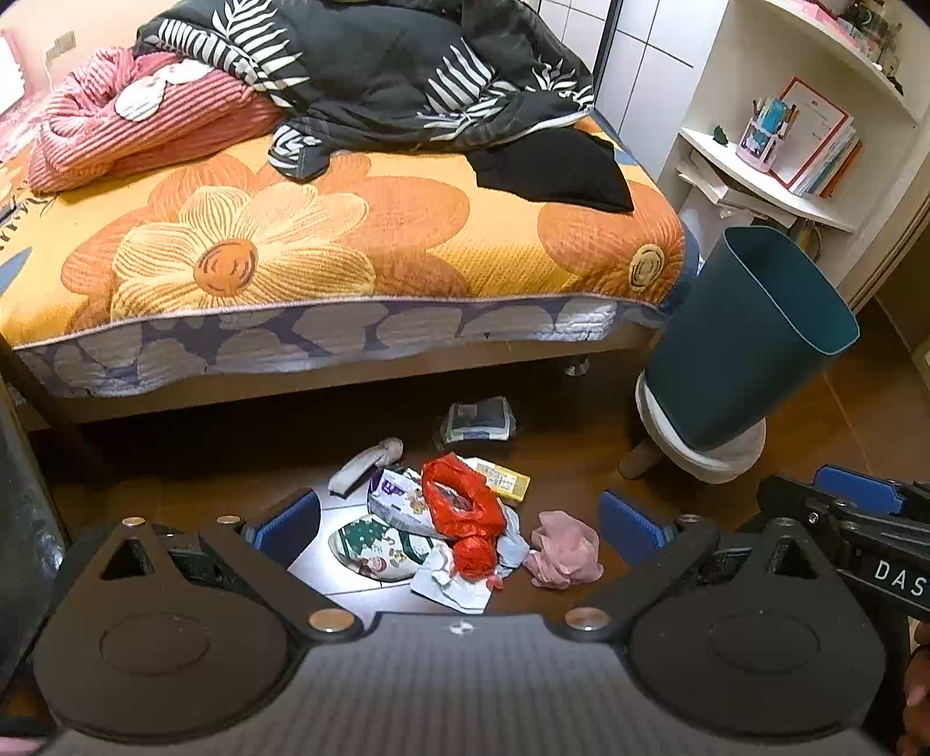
### does moving the teal trash bin seen at <760, 321> to the orange plastic bag seen at <479, 526> mean bringing it closer to the camera or farther from the camera?
Farther.

### Across the image, toward the orange plastic bag seen at <479, 526>, which way does the teal trash bin seen at <760, 321> need to go? Left or right?
Left.

### Is the orange plastic bag seen at <479, 526> narrow enough to go between the gripper's fingers at their full opening of 20 centimetres? Write 1 for yes and 0 for no.
1

### Toward the teal trash bin seen at <760, 321>, does the orange plastic bag seen at <479, 526> need to move up or down in the image?
Up.

